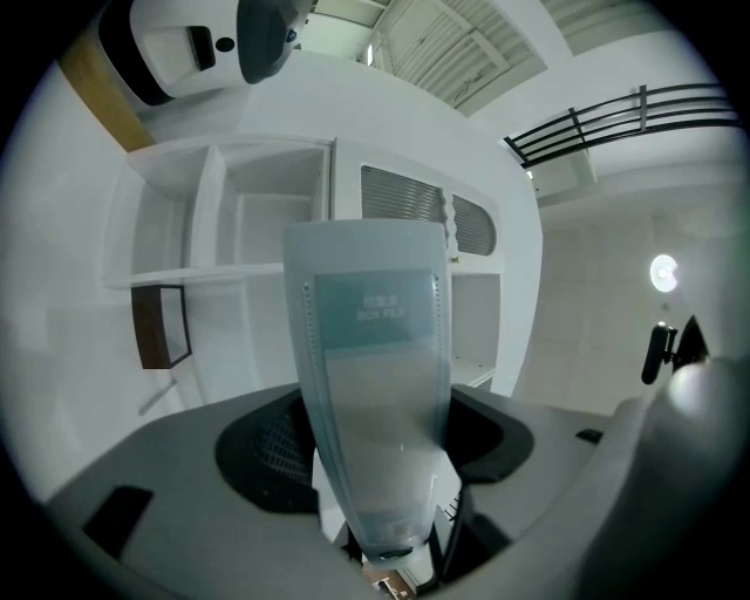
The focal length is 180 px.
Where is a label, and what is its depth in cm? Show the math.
Location: (377, 308)
Endpoints: (319, 313), (432, 305)
Size in the image = √((432 - 319)² + (313 - 305)²) = 113 px
True size ≈ 5.2 cm
Distance = focal length · true size / size in the image = 180 · 5.2 / 113 = 8.3 cm
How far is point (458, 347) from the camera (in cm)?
79.6
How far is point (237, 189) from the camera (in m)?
0.360
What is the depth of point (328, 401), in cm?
7.6
